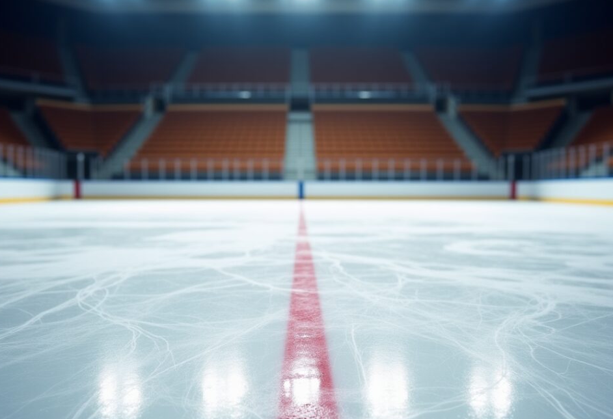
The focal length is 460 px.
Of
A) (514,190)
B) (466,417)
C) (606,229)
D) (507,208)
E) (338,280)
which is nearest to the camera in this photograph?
(466,417)

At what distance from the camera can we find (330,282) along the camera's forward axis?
2211 millimetres

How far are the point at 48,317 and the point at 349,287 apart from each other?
120 cm

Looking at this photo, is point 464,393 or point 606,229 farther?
point 606,229

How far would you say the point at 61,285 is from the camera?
2.09 meters

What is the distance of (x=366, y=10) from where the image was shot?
19084 millimetres

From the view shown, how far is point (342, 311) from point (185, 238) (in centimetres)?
259

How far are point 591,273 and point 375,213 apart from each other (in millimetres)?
5346

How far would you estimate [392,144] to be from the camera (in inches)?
668

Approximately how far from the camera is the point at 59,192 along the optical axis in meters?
14.3

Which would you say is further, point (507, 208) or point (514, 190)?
point (514, 190)

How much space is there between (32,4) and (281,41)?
10293 millimetres

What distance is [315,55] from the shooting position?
21.8m

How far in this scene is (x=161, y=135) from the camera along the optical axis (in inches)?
694

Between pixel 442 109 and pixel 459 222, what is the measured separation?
15099mm

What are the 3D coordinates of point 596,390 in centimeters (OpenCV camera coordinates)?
(65, 41, 103)

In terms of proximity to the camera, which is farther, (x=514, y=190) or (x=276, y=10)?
(x=276, y=10)

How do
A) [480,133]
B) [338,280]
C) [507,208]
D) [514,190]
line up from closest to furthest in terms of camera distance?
[338,280] < [507,208] < [514,190] < [480,133]

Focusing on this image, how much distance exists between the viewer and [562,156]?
13.5m

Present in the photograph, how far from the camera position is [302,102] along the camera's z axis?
20.0 metres

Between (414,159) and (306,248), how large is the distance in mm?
12771

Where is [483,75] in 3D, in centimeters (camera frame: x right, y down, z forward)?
(780, -588, 2057)

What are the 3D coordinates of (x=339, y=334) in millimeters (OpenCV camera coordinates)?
(101, 386, 1416)
